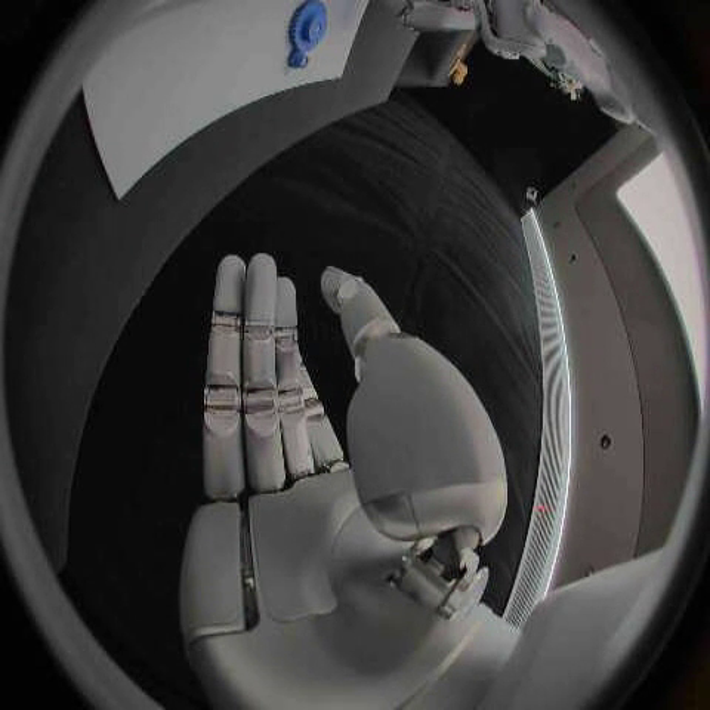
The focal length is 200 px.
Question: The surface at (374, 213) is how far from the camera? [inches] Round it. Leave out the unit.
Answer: 33

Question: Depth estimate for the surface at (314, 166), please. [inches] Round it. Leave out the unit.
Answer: 30

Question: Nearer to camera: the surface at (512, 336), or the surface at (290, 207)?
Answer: surface at (290, 207)

